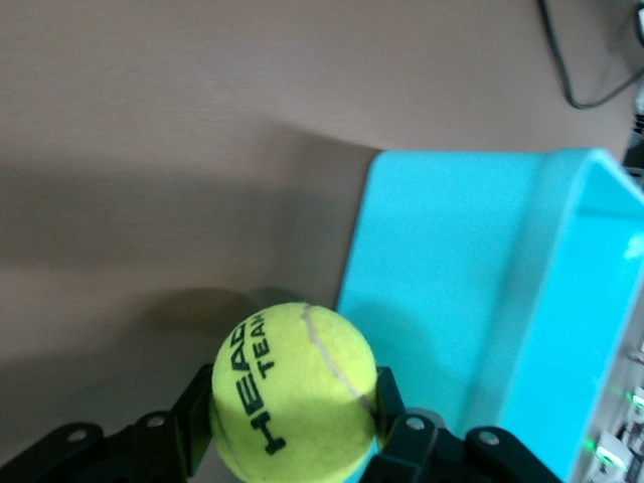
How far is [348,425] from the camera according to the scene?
4.82 inches

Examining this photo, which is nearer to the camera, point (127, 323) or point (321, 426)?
point (321, 426)

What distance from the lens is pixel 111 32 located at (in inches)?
4.63

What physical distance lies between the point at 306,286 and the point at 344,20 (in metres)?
0.126

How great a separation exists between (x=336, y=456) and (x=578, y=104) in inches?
16.31

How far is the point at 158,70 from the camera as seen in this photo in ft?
0.423

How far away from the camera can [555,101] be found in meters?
0.348

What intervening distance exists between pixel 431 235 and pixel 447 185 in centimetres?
2.4

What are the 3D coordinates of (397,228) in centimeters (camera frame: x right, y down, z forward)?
(3.7, -0.7, 19.6)

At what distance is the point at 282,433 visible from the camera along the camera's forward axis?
0.386ft

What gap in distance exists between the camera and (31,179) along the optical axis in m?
0.114

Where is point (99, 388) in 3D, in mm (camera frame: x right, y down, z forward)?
(-83, 54, 143)

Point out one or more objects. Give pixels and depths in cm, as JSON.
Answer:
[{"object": "tennis ball", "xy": [294, 391], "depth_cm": 12.0}]

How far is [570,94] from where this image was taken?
1.191ft

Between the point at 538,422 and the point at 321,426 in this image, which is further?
the point at 538,422

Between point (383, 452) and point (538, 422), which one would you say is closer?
point (383, 452)

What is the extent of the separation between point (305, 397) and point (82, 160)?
0.102 metres

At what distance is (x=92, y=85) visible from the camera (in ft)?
0.387
